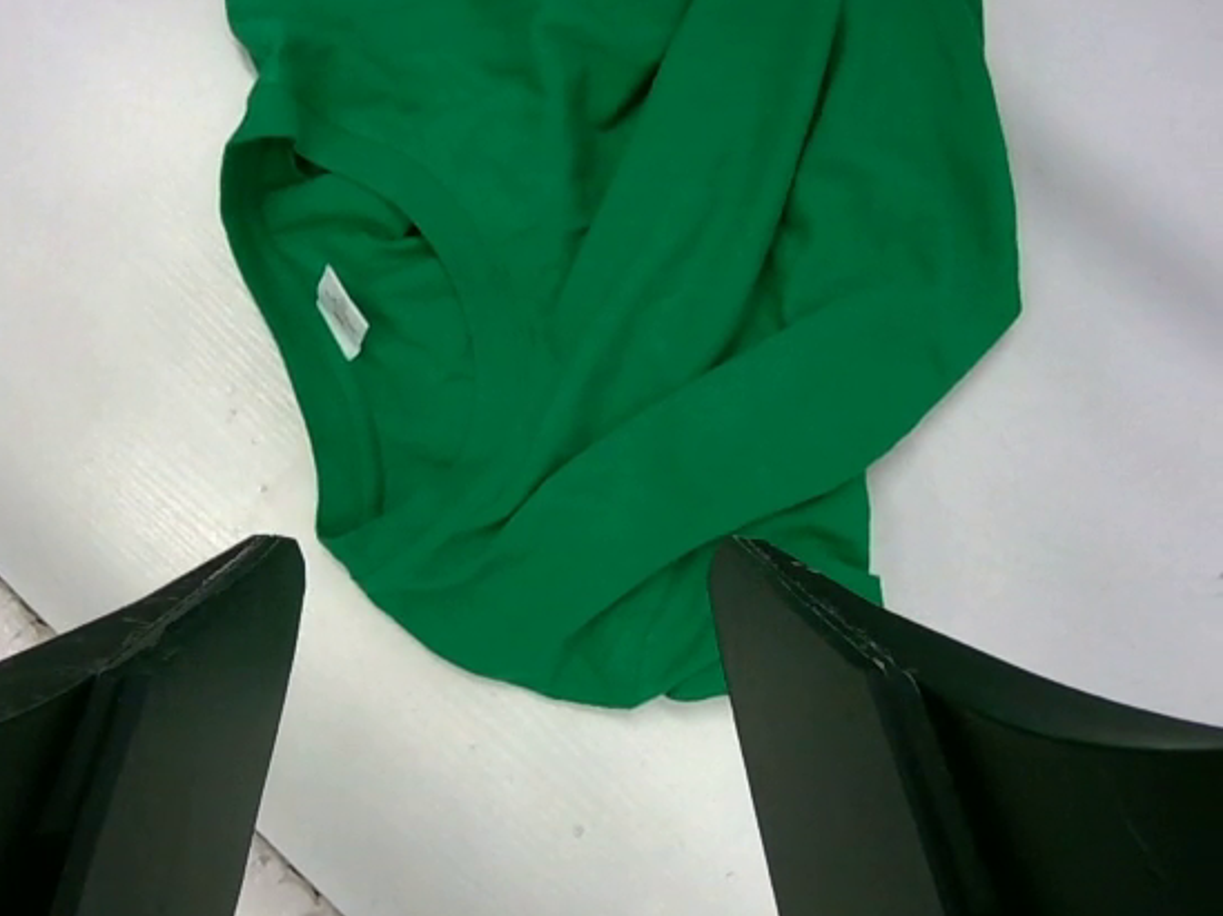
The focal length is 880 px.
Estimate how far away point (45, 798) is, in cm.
7.0
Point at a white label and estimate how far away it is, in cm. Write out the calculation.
Pixel: (344, 319)
Edges: (321, 276), (360, 346)
Span in the image = √((360 - 321)² + (346 - 276)²) = 80 px
True span ≈ 3.2 cm
Depth = focal length × true span / span in the image = 880 × 3.2 / 80 = 35.2 cm
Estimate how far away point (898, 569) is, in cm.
35.9
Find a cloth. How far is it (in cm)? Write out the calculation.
Pixel: (622, 208)
Edges: (259, 304), (1019, 304)
Span in the image = 1019 - 259 = 760 px
True span ≈ 30.6 cm
Depth = focal length × true span / span in the image = 880 × 30.6 / 760 = 35.4 cm
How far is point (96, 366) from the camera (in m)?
0.379
